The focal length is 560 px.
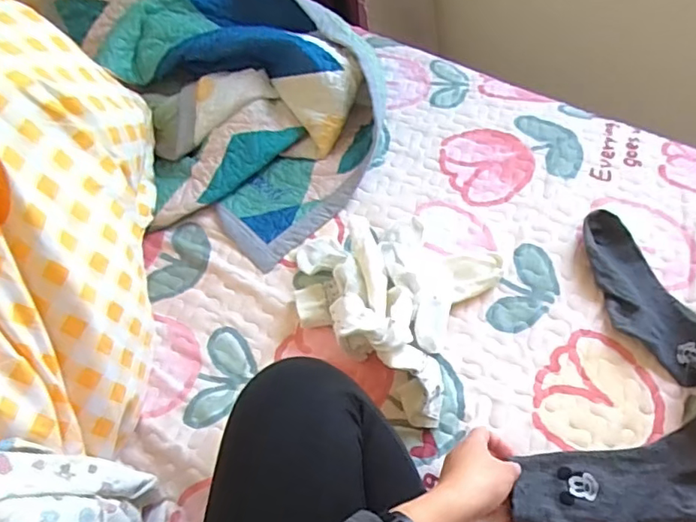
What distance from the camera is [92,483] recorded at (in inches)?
19.58

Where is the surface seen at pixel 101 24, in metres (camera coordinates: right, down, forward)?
(-0.375, -0.364, 0.940)

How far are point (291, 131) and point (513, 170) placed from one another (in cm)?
32.3

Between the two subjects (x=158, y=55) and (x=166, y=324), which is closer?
(x=166, y=324)

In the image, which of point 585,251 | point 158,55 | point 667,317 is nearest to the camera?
point 667,317

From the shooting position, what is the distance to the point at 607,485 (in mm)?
503

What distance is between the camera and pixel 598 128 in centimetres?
80.1

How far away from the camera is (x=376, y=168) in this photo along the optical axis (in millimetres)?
811

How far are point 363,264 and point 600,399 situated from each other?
29.6 cm

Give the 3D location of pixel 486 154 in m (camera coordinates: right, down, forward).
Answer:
(0.200, -0.152, 0.802)

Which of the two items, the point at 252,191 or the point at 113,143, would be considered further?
the point at 252,191

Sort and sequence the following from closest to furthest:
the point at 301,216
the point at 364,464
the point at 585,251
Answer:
the point at 364,464 < the point at 585,251 < the point at 301,216

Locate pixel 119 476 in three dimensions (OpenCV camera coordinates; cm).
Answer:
(-20.3, 19.5, 51.9)

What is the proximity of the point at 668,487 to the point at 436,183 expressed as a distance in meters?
0.468

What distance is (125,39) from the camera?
885mm

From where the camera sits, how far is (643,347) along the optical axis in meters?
0.583

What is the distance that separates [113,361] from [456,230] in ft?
1.390

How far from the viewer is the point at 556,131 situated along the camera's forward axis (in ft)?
2.634

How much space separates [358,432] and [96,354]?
25.3cm

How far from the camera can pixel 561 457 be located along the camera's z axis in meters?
0.530

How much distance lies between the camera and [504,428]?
0.564 m

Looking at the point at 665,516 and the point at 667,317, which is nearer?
the point at 665,516

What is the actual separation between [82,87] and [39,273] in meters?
0.207
